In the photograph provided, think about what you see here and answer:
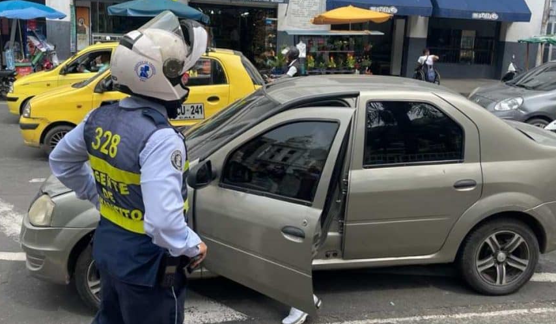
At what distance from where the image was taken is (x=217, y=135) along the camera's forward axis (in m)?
4.18

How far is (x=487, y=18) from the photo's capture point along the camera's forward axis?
2015cm

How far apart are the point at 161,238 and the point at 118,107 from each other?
23.9 inches

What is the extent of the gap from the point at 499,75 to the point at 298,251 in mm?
21164

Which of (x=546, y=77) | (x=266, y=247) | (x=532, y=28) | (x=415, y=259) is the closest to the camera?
(x=266, y=247)

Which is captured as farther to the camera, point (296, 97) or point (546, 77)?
point (546, 77)

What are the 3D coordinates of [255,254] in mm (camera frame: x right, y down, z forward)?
(-135, 557, 3587)

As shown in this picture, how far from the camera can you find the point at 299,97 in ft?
13.1

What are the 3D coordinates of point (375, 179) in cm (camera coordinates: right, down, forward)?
(66, 12, 397)

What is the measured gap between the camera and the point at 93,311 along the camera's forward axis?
408 centimetres

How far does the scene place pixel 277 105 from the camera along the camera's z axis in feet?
13.1

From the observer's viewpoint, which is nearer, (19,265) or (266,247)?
(266,247)

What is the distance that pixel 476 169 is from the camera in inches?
163

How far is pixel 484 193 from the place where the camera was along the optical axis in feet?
13.6

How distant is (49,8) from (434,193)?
15.1m

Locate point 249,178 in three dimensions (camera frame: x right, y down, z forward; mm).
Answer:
(-181, 107, 3811)

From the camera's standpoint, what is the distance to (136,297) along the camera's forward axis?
2.43m

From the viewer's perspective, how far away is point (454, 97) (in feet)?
13.9

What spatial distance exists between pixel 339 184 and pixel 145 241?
1834 millimetres

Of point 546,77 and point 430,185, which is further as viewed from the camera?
point 546,77

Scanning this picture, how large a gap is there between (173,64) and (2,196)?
5364mm

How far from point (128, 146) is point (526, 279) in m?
3.35

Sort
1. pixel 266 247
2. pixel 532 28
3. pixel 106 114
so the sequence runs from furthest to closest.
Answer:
pixel 532 28 → pixel 266 247 → pixel 106 114
